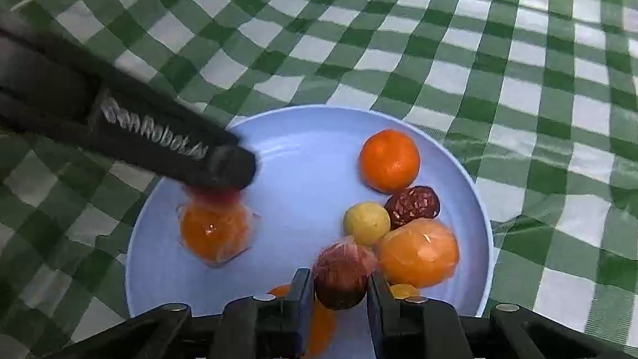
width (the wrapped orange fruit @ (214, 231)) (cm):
4.0
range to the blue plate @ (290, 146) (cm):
27.0
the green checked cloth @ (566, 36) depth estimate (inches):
13.4
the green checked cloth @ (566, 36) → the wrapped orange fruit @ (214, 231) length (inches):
14.0
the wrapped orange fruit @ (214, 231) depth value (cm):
20.8
